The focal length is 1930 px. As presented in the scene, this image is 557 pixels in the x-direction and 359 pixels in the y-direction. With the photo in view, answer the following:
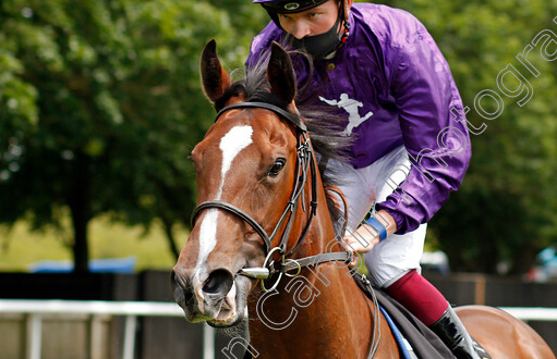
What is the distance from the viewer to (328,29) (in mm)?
6463

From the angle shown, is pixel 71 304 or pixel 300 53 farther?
pixel 71 304

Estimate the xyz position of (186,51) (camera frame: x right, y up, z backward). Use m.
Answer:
(-1.17, 1.63, -24.67)

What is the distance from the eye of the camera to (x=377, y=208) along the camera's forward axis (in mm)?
6457

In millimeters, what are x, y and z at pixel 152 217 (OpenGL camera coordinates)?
(-2518, -749, -38457)

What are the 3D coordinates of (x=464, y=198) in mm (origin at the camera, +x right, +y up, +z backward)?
(4113, -421, -42634)

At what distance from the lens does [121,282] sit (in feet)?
88.4

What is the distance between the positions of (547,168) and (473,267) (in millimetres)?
13990

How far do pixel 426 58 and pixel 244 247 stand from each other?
5.74ft

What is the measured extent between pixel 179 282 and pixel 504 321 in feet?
15.9

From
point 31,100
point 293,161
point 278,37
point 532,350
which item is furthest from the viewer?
point 31,100

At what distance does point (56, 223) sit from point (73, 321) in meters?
16.1

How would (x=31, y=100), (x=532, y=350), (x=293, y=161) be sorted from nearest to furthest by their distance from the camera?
(x=293, y=161)
(x=532, y=350)
(x=31, y=100)

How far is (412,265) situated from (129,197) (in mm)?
29956

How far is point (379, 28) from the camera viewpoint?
6.64 meters

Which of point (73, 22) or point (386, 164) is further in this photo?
point (73, 22)

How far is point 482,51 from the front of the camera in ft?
115

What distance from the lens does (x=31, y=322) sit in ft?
81.0

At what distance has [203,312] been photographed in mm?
4750

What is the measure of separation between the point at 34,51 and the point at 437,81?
17.5 m

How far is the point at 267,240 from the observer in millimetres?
5284

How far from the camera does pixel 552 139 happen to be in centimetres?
3756

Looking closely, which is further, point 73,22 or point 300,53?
point 73,22
